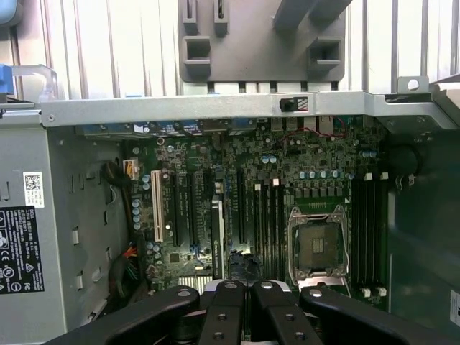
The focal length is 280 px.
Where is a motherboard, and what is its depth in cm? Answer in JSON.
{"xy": [280, 197], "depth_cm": 35.6}
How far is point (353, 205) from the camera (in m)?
0.361
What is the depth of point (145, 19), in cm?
35.5
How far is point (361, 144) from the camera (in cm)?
35.6
